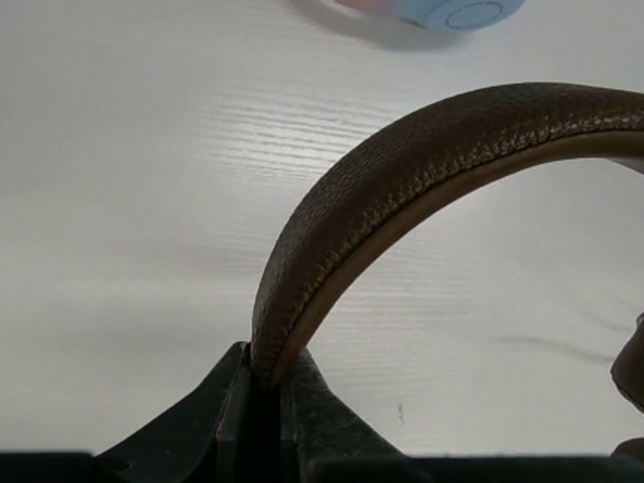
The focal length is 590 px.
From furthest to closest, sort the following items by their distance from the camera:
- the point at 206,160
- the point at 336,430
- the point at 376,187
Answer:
the point at 206,160
the point at 376,187
the point at 336,430

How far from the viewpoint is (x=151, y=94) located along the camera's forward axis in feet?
1.103

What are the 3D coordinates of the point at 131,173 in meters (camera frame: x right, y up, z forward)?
(-0.109, 0.038, 0.331)

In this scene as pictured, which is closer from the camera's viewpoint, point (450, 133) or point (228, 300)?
point (450, 133)

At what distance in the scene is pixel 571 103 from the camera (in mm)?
112

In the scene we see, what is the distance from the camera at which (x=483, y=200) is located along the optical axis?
0.400m

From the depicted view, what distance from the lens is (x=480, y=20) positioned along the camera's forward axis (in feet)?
1.191

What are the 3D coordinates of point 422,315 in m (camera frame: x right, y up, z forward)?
(0.065, -0.049, 0.383)

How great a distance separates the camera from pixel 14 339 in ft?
1.012

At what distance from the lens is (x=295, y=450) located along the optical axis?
3.03 inches

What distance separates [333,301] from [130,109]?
260 millimetres

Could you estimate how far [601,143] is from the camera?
11.0 centimetres

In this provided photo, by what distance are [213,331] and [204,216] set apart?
6.8 cm

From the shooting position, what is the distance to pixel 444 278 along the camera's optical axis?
1.277 feet

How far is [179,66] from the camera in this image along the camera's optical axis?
342mm

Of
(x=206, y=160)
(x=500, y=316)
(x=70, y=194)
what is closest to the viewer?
(x=70, y=194)

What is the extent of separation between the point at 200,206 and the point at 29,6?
0.462 feet

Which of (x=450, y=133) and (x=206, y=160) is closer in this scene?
(x=450, y=133)

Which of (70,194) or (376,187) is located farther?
(70,194)

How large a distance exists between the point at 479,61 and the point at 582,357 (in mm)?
218

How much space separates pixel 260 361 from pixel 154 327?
0.233 m

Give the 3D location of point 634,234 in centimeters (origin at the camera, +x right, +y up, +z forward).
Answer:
(22.7, 0.4, 43.6)

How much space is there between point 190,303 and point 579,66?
0.314 meters
